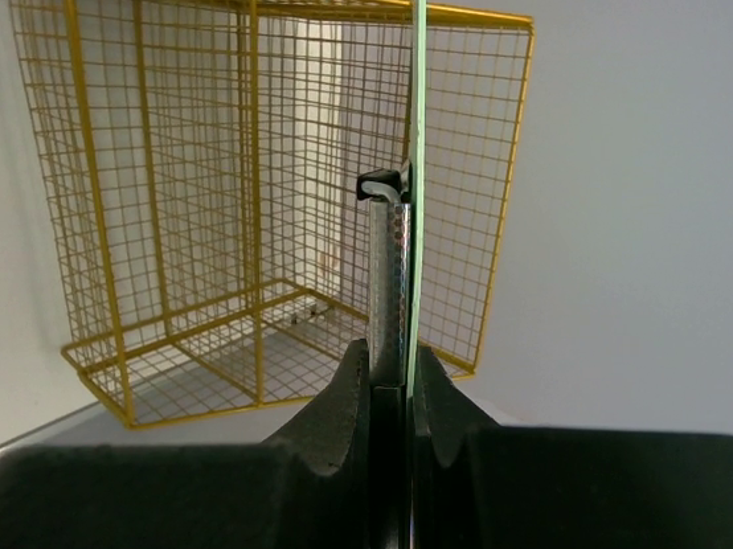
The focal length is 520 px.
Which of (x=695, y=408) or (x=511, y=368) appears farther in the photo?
(x=511, y=368)

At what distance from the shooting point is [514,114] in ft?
1.294

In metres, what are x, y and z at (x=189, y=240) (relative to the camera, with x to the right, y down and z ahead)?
(-0.149, -0.029, 0.448)

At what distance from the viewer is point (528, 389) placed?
474 mm

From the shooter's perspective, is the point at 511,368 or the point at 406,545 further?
the point at 511,368

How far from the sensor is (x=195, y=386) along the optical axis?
453 mm

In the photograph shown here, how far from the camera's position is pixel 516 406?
19.20 inches

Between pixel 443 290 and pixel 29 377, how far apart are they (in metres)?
0.333

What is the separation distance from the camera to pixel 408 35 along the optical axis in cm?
44.1

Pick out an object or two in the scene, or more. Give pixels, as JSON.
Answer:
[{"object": "green clipboard", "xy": [418, 154]}]

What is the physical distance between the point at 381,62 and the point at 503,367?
0.300 m

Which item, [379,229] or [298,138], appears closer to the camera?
[379,229]

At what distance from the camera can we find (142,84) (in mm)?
379

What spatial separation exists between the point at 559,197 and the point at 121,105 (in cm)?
33.2

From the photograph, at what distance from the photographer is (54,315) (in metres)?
0.391

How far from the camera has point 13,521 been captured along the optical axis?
3.2 centimetres

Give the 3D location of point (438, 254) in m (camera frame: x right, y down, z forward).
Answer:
(0.066, -0.018, 0.468)

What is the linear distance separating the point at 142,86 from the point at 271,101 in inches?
4.51
